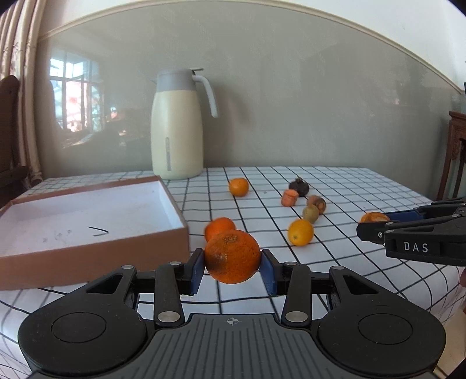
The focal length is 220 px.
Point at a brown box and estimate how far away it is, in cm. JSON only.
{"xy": [96, 256], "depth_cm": 18.4}
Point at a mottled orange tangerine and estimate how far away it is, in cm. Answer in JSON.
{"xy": [232, 253], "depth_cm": 12.8}
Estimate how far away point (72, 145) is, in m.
0.568
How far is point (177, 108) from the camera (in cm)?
46.1
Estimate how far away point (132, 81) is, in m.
0.532
